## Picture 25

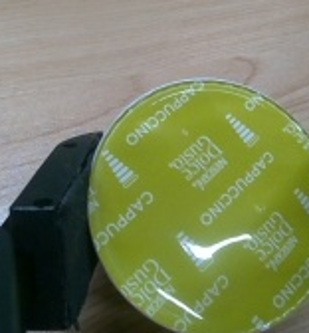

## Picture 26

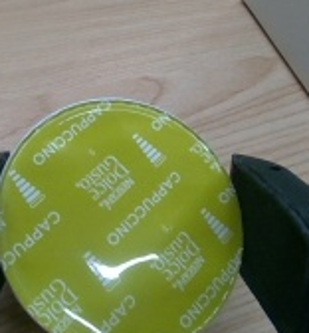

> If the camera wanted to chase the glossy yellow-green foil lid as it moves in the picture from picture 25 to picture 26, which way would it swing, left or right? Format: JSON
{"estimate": "left"}
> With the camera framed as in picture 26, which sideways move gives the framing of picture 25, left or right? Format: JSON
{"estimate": "left"}
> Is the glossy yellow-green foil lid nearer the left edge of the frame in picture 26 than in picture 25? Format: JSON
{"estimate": "yes"}
